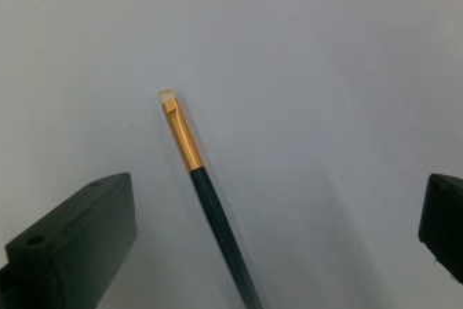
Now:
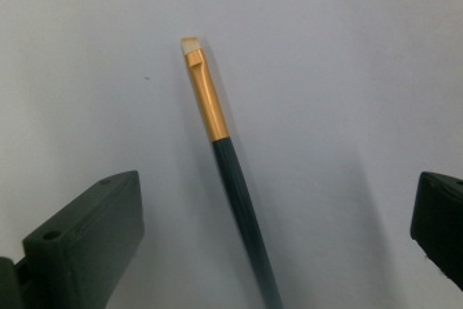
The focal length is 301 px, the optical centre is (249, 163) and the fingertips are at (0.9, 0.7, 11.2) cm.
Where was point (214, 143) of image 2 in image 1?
[191, 172]
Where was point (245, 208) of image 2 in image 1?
[223, 226]
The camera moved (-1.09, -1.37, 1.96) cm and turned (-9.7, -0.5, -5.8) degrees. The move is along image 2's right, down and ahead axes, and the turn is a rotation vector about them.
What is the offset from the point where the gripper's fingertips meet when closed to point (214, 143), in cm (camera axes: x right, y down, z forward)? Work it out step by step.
Same point in image 1: (191, 172)
Lens distortion: small
With the camera's turn undone = (191, 172) rotated by (9.7, 0.5, 5.8) degrees = (195, 115)
Shift in y = 115 − 143 = -28 px
Pixels from centre = 115 − 163 = -48 px
Depth = (focal length × move down − pixels from centre × move ahead) ÷ shift = (301 × (-1.37) − (-48) × 1.96) ÷ (-28) = (-412.37 − (-94.08)) ÷ (-28) = -318.29 ÷ (-28) = 11.4 cm
Right of the camera = (x − centre x) × depth ÷ focal length = (214 − 249) × 11.4 ÷ 301 = -1.3 cm
Down from the camera = (y − centre y) × depth ÷ focal length = (143 − 163) × 11.4 ÷ 301 = -0.8 cm
Offset = (right, down, depth) − fingertips = (-1.3, -0.8, 11.4) − (0.9, 0.7, 11.2) = (-2.2, -1.5, 0.2) cm
Between the fingers? maybe
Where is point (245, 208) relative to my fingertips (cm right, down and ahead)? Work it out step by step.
Same point in image 1: (223, 226)
Lens distortion: small
With the camera's turn undone = (223, 226) rotated by (9.7, 0.5, 5.8) degrees = (223, 171)
Shift in y = 171 − 208 = -37 px
Pixels from centre = 171 − 163 = 8 px
Depth = (focal length × move down − pixels from centre × move ahead) ÷ shift = (301 × (-1.37) − 8 × 1.96) ÷ (-37) = (-412.37 − 15.68) ÷ (-37) = -428.05 ÷ (-37) = 11.6 cm
Right of the camera = (x − centre x) × depth ÷ focal length = (245 − 249) × 11.6 ÷ 301 = -0.2 cm
Down from the camera = (y − centre y) × depth ÷ focal length = (208 − 163) × 11.6 ÷ 301 = 1.7 cm
Offset = (right, down, depth) − fingertips = (-0.2, 1.7, 11.6) − (0.9, 0.7, 11.2) = (-1.1, 1.0, 0.4) cm
Between the fingers? maybe
